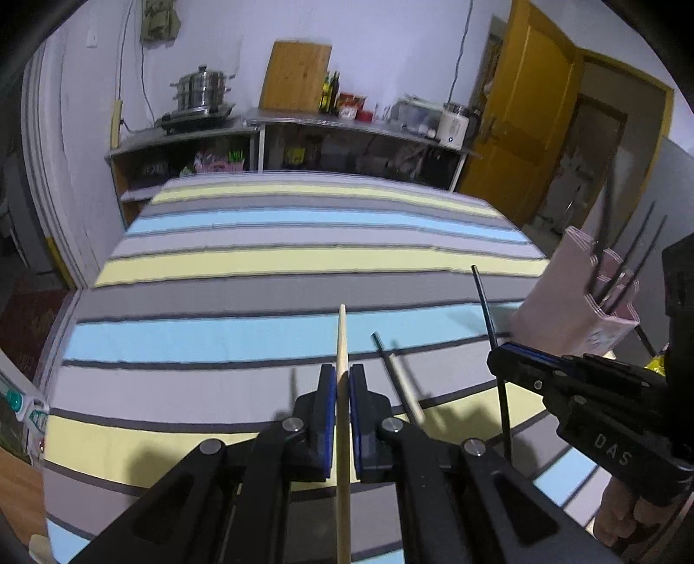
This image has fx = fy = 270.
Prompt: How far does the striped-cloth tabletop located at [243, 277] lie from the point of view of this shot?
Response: 26.4 centimetres

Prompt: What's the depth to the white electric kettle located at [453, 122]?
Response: 101.7 centimetres

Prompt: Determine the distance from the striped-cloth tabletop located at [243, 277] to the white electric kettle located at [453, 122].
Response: 131.9 centimetres

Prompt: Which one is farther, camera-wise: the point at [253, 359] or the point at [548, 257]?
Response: the point at [548, 257]

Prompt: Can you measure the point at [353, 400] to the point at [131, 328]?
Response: 22.7 centimetres

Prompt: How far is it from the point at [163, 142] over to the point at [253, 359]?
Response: 114.7 centimetres

